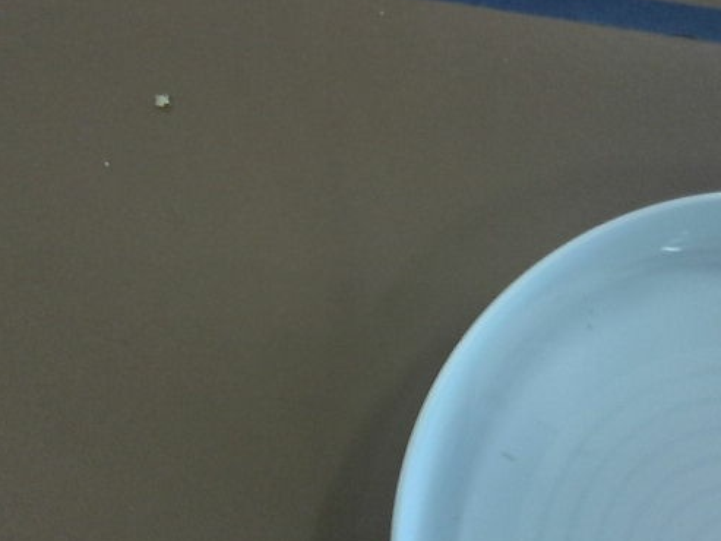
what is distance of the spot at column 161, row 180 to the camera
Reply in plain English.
Around 19.6 centimeters.

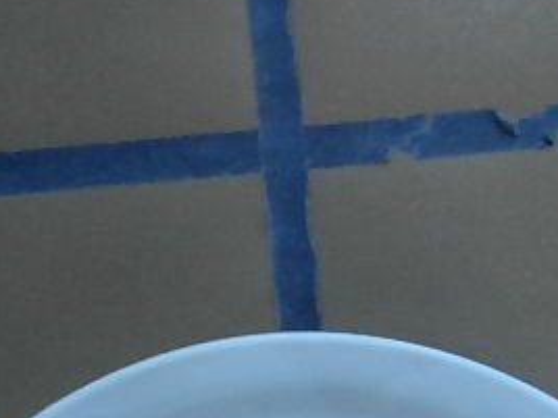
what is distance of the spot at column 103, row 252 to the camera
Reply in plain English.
Around 20.9 centimeters.

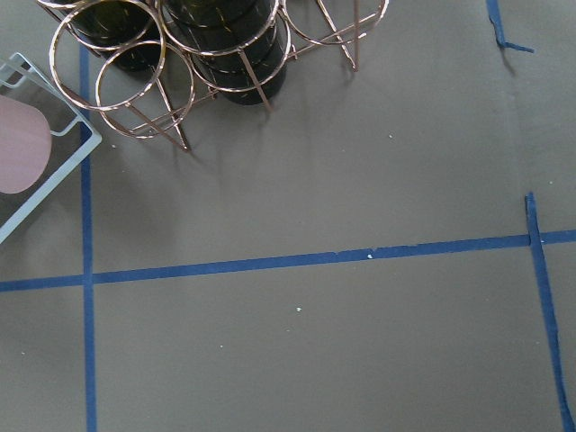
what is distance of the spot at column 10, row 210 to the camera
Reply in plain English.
Around 41.2 centimeters.

